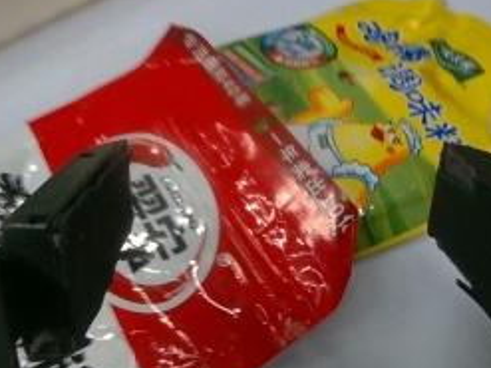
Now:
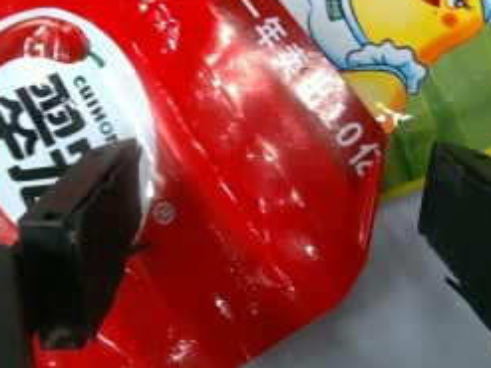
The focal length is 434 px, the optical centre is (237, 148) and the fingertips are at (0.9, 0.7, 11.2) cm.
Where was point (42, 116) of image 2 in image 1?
[138, 200]
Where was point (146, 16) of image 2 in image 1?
[210, 142]
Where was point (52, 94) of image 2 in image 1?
[146, 187]
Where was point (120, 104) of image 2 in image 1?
[193, 194]
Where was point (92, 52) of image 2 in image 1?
[174, 162]
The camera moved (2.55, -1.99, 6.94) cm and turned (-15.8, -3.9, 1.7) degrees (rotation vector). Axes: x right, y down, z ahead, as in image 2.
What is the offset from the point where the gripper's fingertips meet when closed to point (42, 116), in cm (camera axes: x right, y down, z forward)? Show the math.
Same point in image 1: (138, 200)
Lens distortion: small
With the camera's turn undone = (138, 200) rotated by (15.8, 3.9, -1.7) degrees = (168, 82)
Shift in x = 168 - 42 = 126 px
Pixels from centre = 168 - 237 = -69 px
Depth = (focal length · move right - pixels from centre · move ahead) / shift = (434 · 2.55 - (-69) · 6.94) / 126 = (1106.7 - (-478.86)) / 126 = 1585.56 / 126 = 12.6 cm
Right of the camera = (x - centre x) · depth / focal length = (42 - 237) · 12.6 / 434 = -5.7 cm
Down from the camera = (y - centre y) · depth / focal length = (116 - 148) · 12.6 / 434 = -0.9 cm
From the fingertips = (right, down, depth) - fingertips = (-5.7, -0.9, 12.6) - (0.9, 0.7, 11.2) = (-6.6, -1.6, 1.4) cm
Would closing now pinch that exact spot? no
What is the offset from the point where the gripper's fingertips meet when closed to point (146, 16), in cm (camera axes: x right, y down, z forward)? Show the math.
Same point in image 1: (210, 142)
Lens distortion: small
With the camera's turn undone = (210, 142) rotated by (15.8, 3.9, -1.7) degrees = (237, 19)
Shift in x = 237 - 146 = 91 px
Pixels from centre = 237 - 237 = 0 px
Depth = (focal length · move right - pixels from centre · move ahead) / shift = (434 · 2.55 - 0 · 6.94) / 91 = (1106.7 - 0) / 91 = 1106.7 / 91 = 12.2 cm
Right of the camera = (x - centre x) · depth / focal length = (146 - 237) · 12.2 / 434 = -2.6 cm
Down from the camera = (y - centre y) · depth / focal length = (16 - 148) · 12.2 / 434 = -3.7 cm
From the fingertips = (right, down, depth) - fingertips = (-2.6, -3.7, 12.2) - (0.9, 0.7, 11.2) = (-3.5, -4.4, 1.0) cm
Would closing now pinch that exact spot? no
